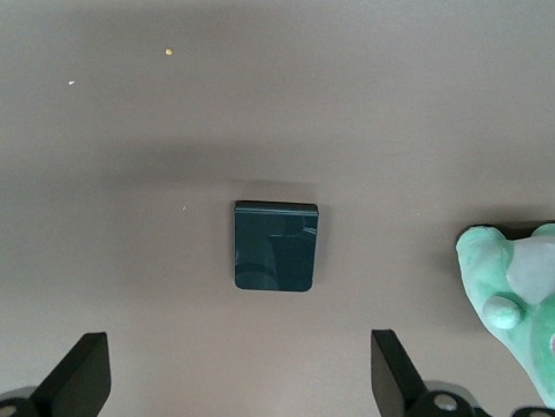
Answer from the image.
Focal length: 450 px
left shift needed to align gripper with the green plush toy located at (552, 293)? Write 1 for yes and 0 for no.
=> 0
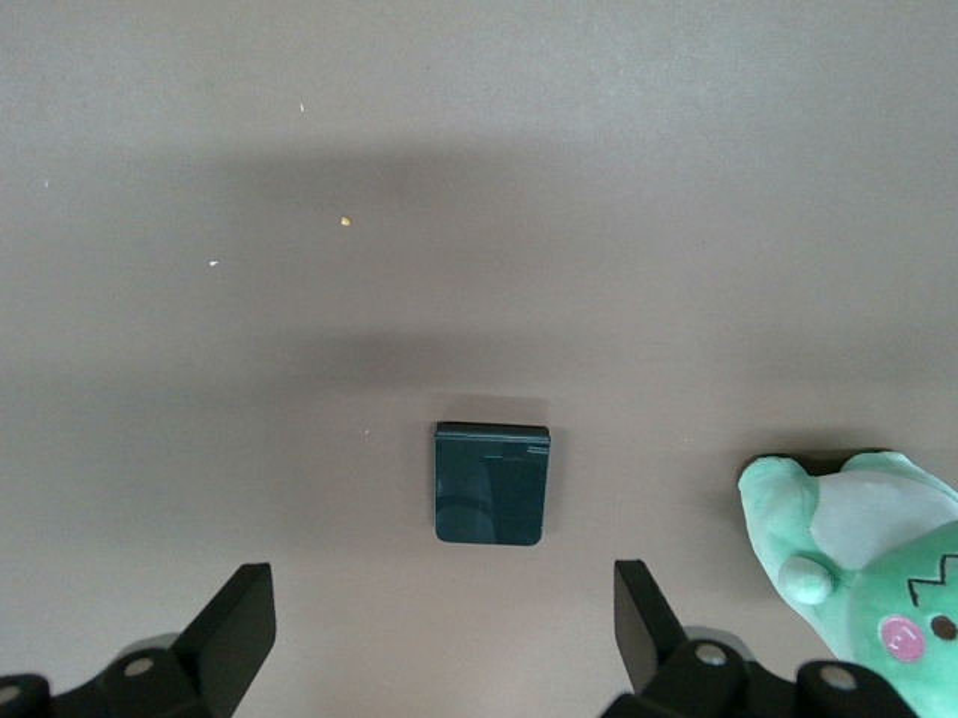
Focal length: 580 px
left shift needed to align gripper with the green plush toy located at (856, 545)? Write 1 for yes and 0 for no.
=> 0
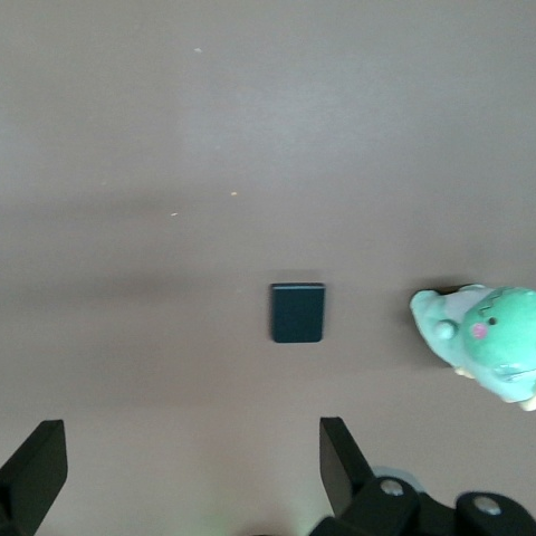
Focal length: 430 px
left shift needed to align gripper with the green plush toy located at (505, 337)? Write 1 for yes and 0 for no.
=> 0
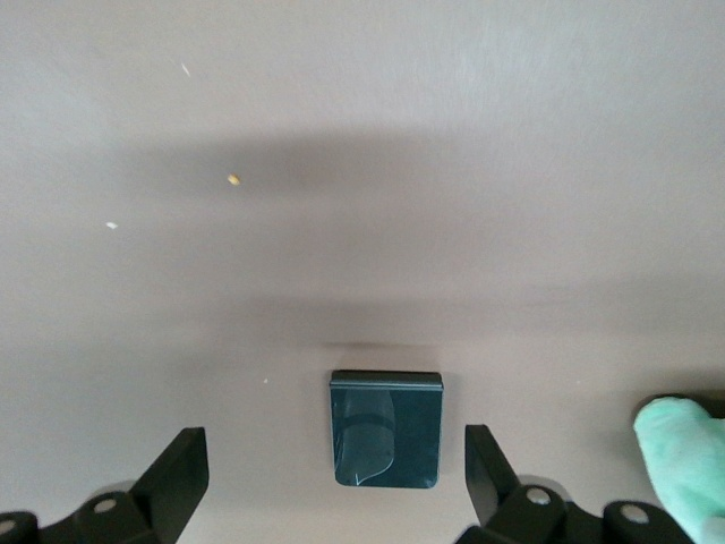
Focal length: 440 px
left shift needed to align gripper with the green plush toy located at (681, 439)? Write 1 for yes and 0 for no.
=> 0
